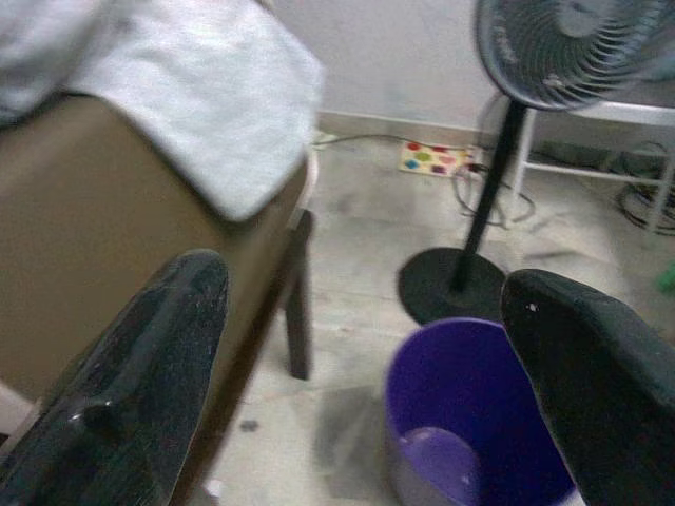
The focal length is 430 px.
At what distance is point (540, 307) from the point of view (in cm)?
8.5

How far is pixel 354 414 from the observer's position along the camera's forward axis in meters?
0.841

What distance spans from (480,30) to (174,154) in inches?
19.47

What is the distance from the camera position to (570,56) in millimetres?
568

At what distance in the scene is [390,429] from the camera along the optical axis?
54.1 cm

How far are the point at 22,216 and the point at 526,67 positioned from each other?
61.3 cm

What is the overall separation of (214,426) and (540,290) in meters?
0.356

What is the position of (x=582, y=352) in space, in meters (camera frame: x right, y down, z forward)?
(0.041, 0.017, 0.072)

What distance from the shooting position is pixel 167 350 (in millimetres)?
66

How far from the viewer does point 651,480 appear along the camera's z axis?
0.059 metres

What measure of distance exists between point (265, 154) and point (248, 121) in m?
0.023

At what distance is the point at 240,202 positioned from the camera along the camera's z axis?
0.908ft

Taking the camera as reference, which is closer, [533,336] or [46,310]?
[533,336]

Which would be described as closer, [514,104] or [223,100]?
[223,100]

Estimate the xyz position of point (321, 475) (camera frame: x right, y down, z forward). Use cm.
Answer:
(-3.5, 39.5, 76.2)

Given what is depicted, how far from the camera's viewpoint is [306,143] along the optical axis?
0.322 m

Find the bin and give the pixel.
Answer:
(474,410)

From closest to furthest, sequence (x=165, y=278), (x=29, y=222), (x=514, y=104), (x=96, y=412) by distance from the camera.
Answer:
(x=96, y=412) → (x=165, y=278) → (x=29, y=222) → (x=514, y=104)
